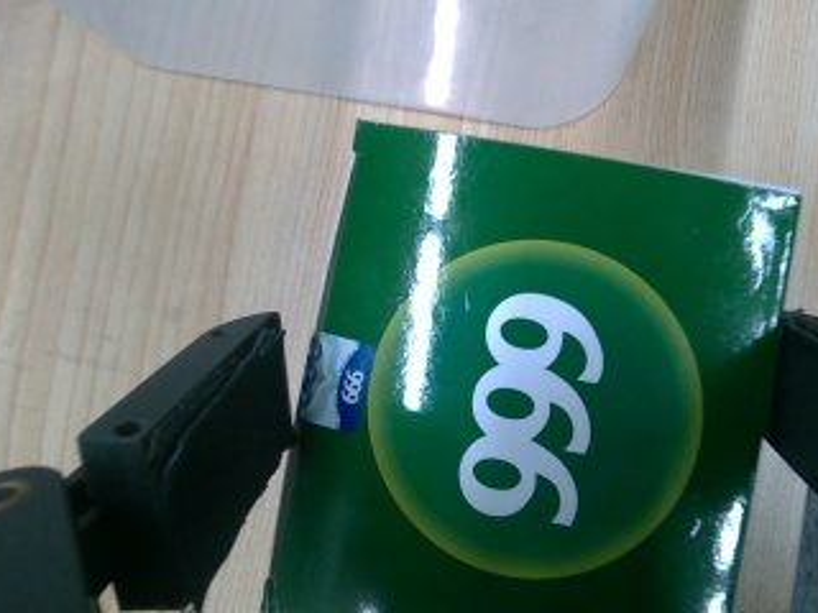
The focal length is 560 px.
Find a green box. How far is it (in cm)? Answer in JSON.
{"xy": [532, 404], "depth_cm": 8.2}
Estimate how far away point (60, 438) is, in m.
0.175
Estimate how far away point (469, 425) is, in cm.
7.9
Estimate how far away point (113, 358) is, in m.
0.176
